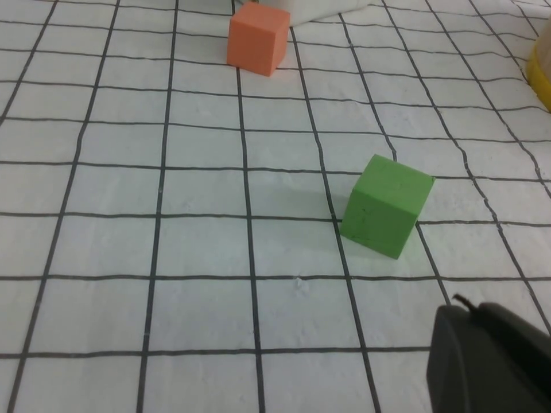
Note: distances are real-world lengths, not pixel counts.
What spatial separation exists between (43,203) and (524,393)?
252 mm

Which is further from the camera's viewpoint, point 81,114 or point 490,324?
point 81,114

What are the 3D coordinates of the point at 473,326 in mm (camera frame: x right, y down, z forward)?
(39, 24, 103)

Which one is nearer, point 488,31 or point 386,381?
point 386,381

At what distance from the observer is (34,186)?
281mm

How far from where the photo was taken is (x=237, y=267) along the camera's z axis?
0.866 ft

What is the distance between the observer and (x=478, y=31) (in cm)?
49.2

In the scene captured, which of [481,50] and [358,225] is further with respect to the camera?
[481,50]

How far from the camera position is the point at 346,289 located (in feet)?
0.867

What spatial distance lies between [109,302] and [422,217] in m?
0.183

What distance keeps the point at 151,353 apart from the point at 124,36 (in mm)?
268

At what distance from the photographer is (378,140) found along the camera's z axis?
35.6cm

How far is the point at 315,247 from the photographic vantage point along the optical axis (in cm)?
28.1

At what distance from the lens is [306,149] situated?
339mm

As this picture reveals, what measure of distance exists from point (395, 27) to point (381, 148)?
0.180m

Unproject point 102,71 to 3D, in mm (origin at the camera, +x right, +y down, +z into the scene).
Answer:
(-121, -95, 364)

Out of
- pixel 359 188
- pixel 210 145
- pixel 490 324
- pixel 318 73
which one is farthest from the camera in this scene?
pixel 318 73

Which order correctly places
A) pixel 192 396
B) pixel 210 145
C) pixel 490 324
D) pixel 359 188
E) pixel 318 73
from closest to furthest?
pixel 490 324 < pixel 192 396 < pixel 359 188 < pixel 210 145 < pixel 318 73

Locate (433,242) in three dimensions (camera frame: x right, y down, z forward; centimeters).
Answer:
(9.0, 2.0, 29.7)

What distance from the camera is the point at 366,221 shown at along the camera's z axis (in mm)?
269

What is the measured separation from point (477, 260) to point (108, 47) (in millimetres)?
295

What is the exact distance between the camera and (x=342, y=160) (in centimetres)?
33.6

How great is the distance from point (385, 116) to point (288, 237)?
144 mm
